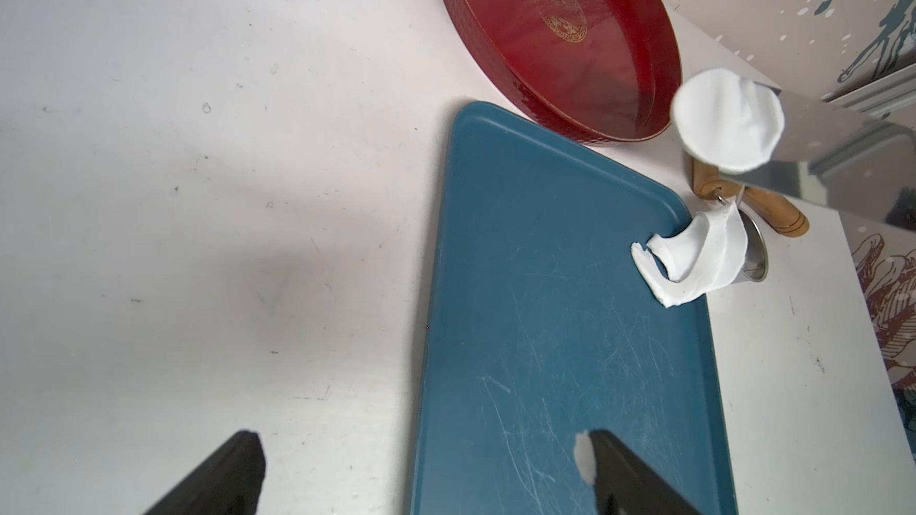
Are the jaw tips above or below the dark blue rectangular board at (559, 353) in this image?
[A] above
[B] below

[B]

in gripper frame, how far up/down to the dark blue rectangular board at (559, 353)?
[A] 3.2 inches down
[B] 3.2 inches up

[A]

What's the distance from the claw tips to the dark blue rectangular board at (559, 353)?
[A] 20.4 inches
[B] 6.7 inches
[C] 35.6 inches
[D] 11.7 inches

[B]

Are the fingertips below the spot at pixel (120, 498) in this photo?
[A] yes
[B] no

[B]

